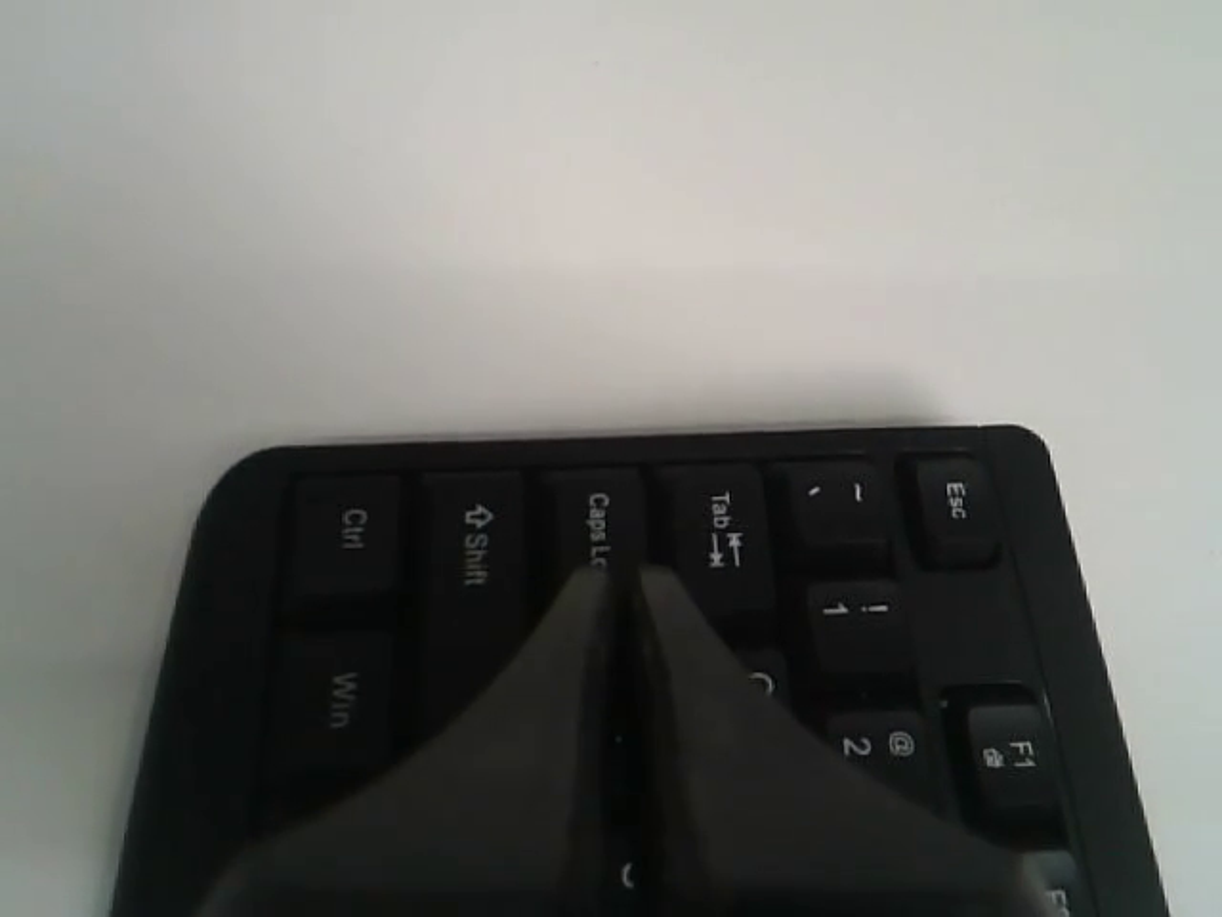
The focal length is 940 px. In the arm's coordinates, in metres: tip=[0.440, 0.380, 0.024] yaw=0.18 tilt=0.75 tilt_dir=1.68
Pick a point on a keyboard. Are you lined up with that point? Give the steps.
Keyboard: at (382, 554)
Where the gripper would land if lowered vertically: (602, 708)
Offset right in the image ≈ -0.035 m
Offset up in the image ≈ 0.021 m
Image right, in the arm's axes = (cos(yaw), sin(yaw)) = (cos(0.18), sin(0.18)) = (0.984, 0.179)
Image up, in the arm's axes = (-sin(yaw), cos(yaw)) = (-0.179, 0.984)
Move = offset right · image right + offset up · image up = -0.035 · (0.984, 0.179) + 0.021 · (-0.179, 0.984) = (-0.038, 0.014) m
Target = tip + move = (0.440, 0.380) + (-0.038, 0.014) = (0.402, 0.394) m
Distance to move = √((-0.038)² + 0.014²) = 0.040 m
Lined up (within 0.02 m)? 0.040 ≥ 0.02, so no
